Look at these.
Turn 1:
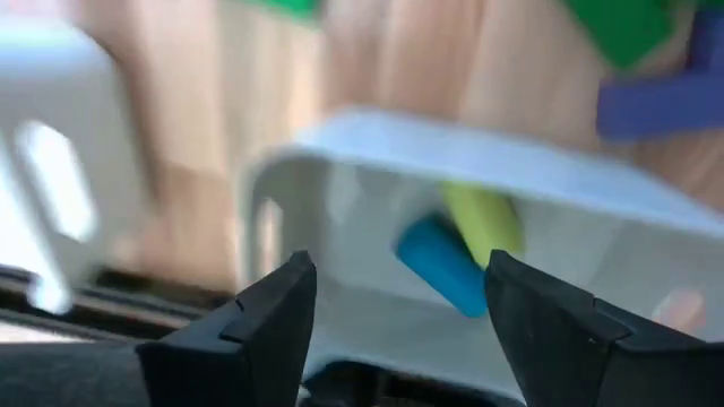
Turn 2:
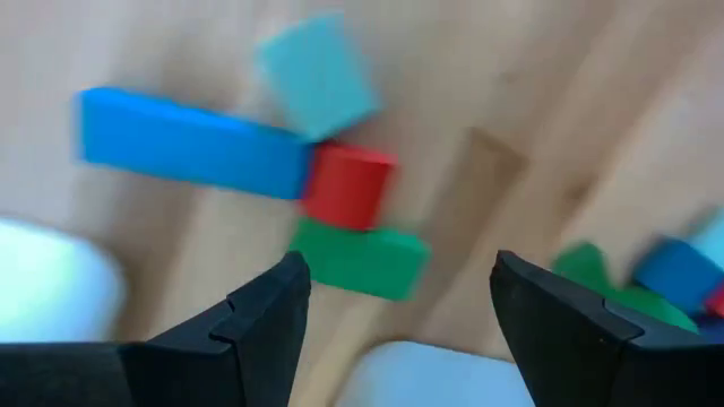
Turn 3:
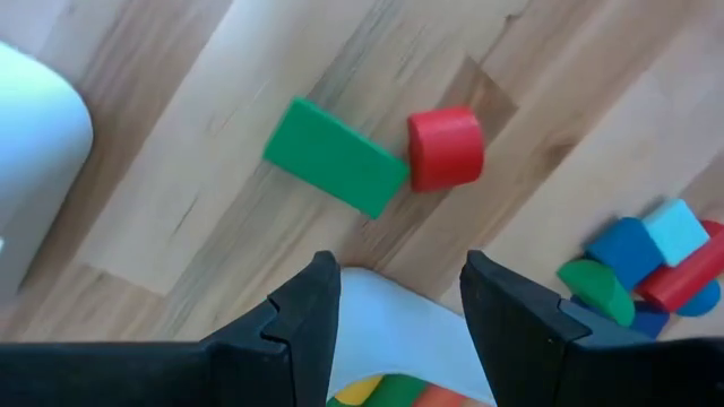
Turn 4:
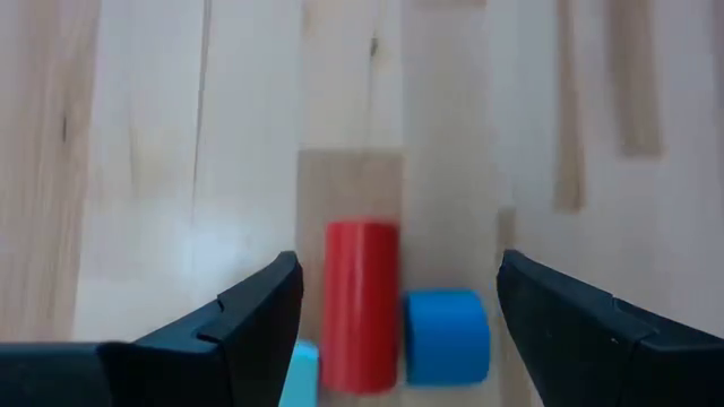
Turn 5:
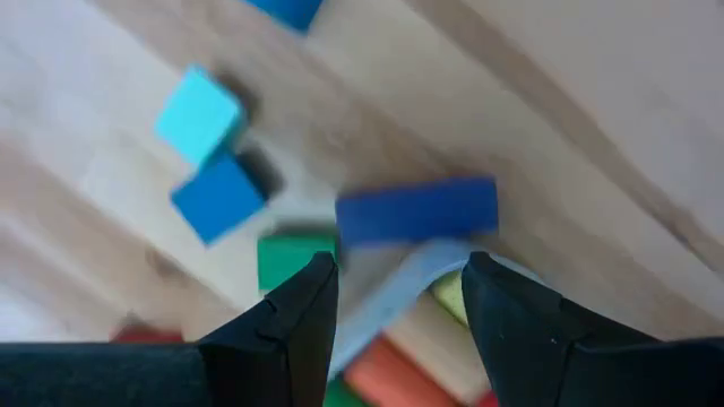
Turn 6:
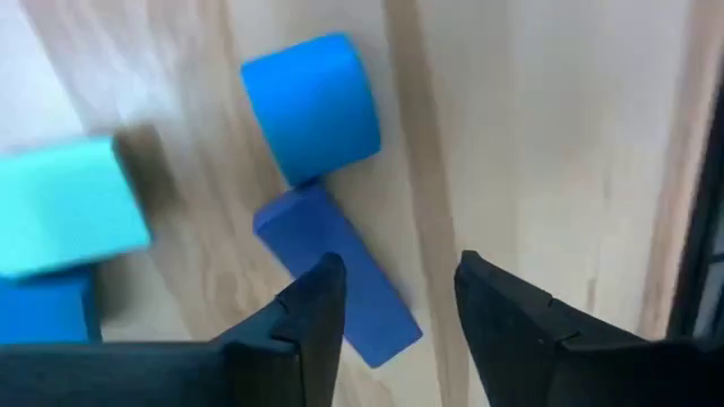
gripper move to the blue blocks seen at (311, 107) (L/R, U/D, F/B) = 2.4 cm left, 4.7 cm up, 0.3 cm forward
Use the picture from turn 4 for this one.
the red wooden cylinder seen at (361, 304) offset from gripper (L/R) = 1.2 cm left
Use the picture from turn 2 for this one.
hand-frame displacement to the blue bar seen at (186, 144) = 7.3 cm left, 3.3 cm up, 3.0 cm forward
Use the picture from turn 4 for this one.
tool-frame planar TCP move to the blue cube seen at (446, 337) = 2.1 cm right, 4.1 cm down
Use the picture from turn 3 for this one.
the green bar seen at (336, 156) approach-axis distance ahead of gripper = 5.9 cm
